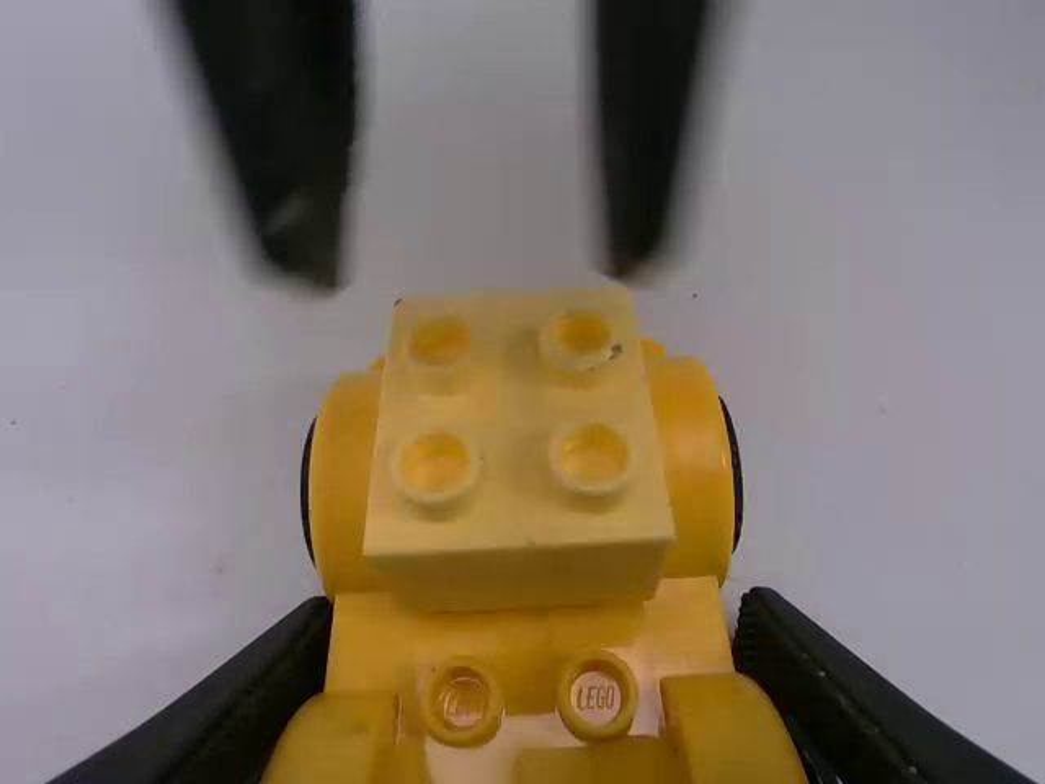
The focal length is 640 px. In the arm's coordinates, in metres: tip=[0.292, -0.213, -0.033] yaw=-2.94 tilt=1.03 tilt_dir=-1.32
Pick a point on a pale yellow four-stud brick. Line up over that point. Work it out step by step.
Pale yellow four-stud brick: at (515, 567)
Where the gripper would land: (539, 629)
Error right in the image ≈ 0.000 m
Error up in the image ≈ -0.001 m
Image right, in the arm's axes = (cos(yaw), sin(yaw)) = (cos(-2.94), sin(-2.94)) = (-0.980, -0.200)
Image up, in the arm's axes = (-sin(yaw), cos(yaw)) = (0.200, -0.980)
Move = error right · image right + error up · image up = 0.000 · (-0.980, -0.200) + (-0.001) · (0.200, -0.980) = (0.000, 0.001) m
Target = tip + move = (0.292, -0.213) + (0.000, 0.001) = (0.292, -0.212) m
Distance to move = √(0.000² + 0.001²) = 0.001 m
Already lined up (within 0.02 m)? 0.001 < 0.02, so yes
